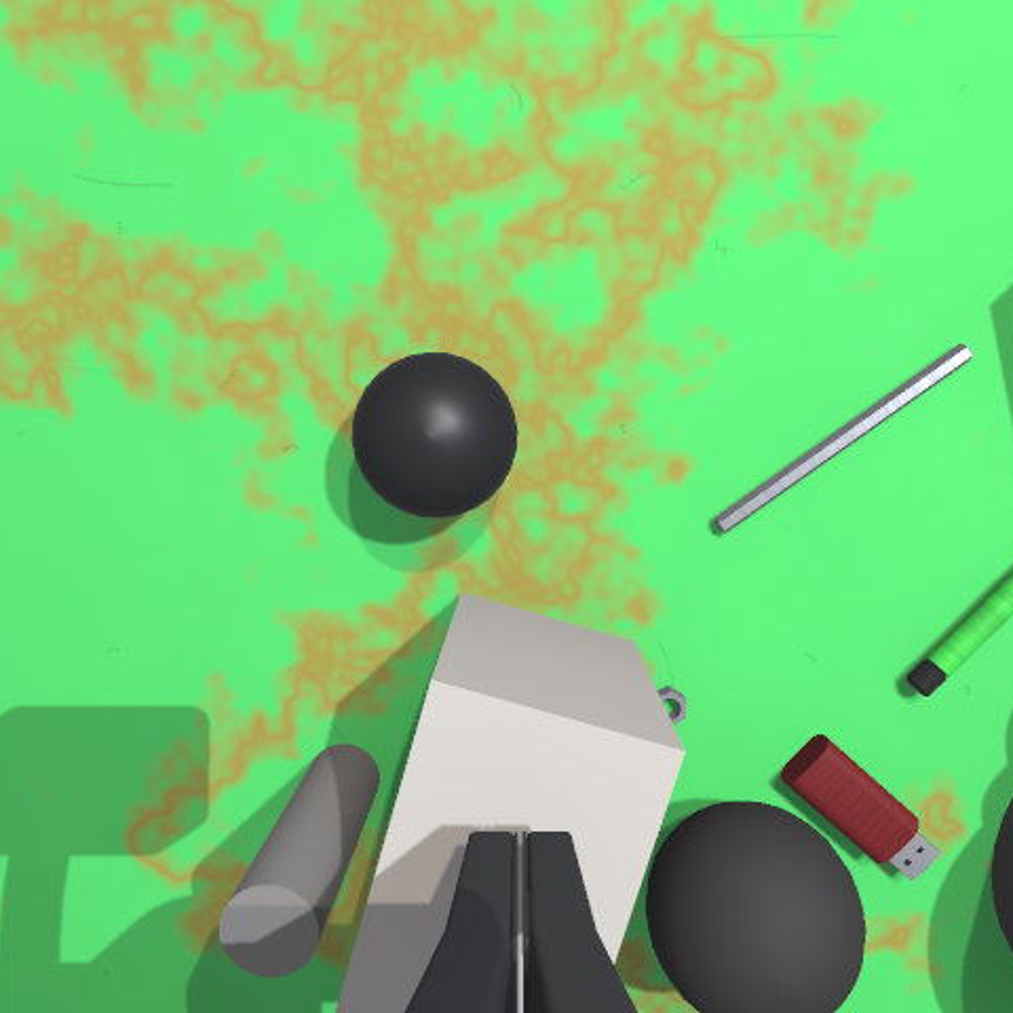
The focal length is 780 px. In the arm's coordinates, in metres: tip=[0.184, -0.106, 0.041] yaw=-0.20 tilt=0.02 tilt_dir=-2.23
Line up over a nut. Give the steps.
Nut: at (680, 699)
Spot straight below the gripper: (520, 841)
Error right in the picture ~ 0.046 m
Error up in the picture ~ 0.003 m
Picture right, in the arm's axes = (cos(yaw), sin(yaw)) = (cos(-0.20), sin(-0.20)) = (0.980, -0.199)
Picture up, in the arm's axes = (-sin(yaw), cos(yaw)) = (0.199, 0.980)
Move = error right * picture right + error up * picture up = 0.046 * (0.980, -0.199) + 0.003 * (0.199, 0.980) = (0.046, -0.006) m
Target = tip + move = (0.184, -0.106) + (0.046, -0.006) = (0.230, -0.112) m
Length of the move = sqrt(0.046**2 + (-0.006)**2) = 0.046 m
Already lined up (within 0.02 m)? 0.046 >= 0.02, so no
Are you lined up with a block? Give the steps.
Block: at (515, 762)
Spot straight below the gripper: (520, 841)
Error right in the picture ~ -0.001 m
Error up in the picture ~ 0.017 m
Picture right, in the arm's axes = (cos(yaw), sin(yaw)) = (cos(-0.20), sin(-0.20)) = (0.980, -0.199)
Picture up, in the arm's axes = (-sin(yaw), cos(yaw)) = (0.199, 0.980)
Move = error right * picture right + error up * picture up = -0.001 * (0.980, -0.199) + 0.017 * (0.199, 0.980) = (0.002, 0.017) m
Target = tip + move = (0.184, -0.106) + (0.002, 0.017) = (0.186, -0.089) m
Length of the move = sqrt(0.002**2 + 0.017**2) = 0.017 m
Lined up (within 0.02 m)? 0.017 < 0.02, so yes
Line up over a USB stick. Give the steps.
USB stick: at (857, 807)
Spot straight below the gripper: (520, 841)
Error right in the picture ~ 0.097 m
Error up in the picture ~ -0.027 m (measured parallel to the ground, though from here the point appears above the landing spot)
Picture right, in the arm's axes = (cos(yaw), sin(yaw)) = (cos(-0.20), sin(-0.20)) = (0.980, -0.199)
Picture up, in the arm's axes = (-sin(yaw), cos(yaw)) = (0.199, 0.980)
Move = error right * picture right + error up * picture up = 0.097 * (0.980, -0.199) + (-0.027) * (0.199, 0.980) = (0.090, -0.046) m
Target = tip + move = (0.184, -0.106) + (0.090, -0.046) = (0.274, -0.152) m
Length of the move = sqrt(0.090**2 + (-0.046)**2) = 0.101 m
Already lined up (within 0.02 m)? 0.101 >= 0.02, so no
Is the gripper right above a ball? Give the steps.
Ball: at (754, 912)
Spot straight below the gripper: (520, 841)
Error right in the picture ~ 0.055 m
Error up in the picture ~ -0.032 m
Picture right, in the arm's axes = (cos(yaw), sin(yaw)) = (cos(-0.20), sin(-0.20)) = (0.980, -0.199)
Picture up, in the arm's axes = (-sin(yaw), cos(yaw)) = (0.199, 0.980)
Move = error right * picture right + error up * picture up = 0.055 * (0.980, -0.199) + (-0.032) * (0.199, 0.980) = (0.048, -0.042) m
Target = tip + move = (0.184, -0.106) + (0.048, -0.042) = (0.232, -0.148) m
Length of the move = sqrt(0.048**2 + (-0.042)**2) = 0.064 m
Lined up (within 0.02 m)? 0.064 >= 0.02, so no
